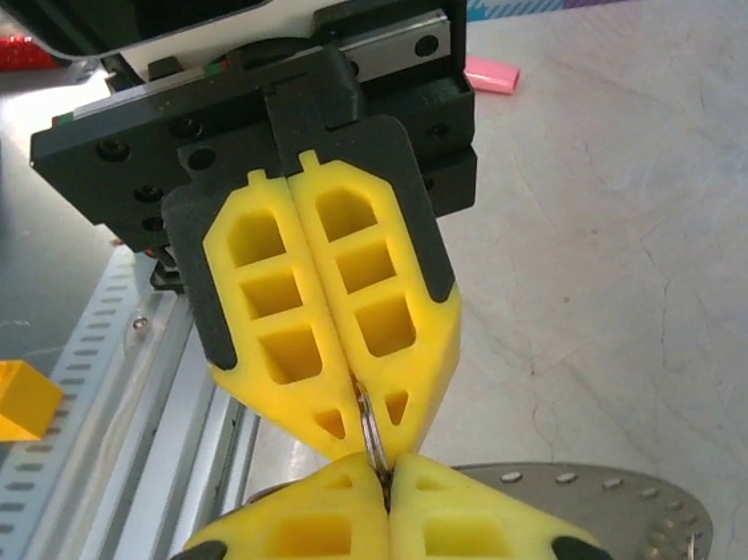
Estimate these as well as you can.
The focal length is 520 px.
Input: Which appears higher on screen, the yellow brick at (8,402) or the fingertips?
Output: The yellow brick at (8,402) is higher in the 2D image.
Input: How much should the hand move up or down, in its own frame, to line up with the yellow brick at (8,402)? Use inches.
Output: Move 4.3 inches down.
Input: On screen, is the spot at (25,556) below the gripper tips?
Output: Yes.
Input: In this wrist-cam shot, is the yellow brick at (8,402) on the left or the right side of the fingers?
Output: Left!
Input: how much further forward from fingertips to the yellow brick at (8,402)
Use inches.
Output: That'd be 6.2 inches.
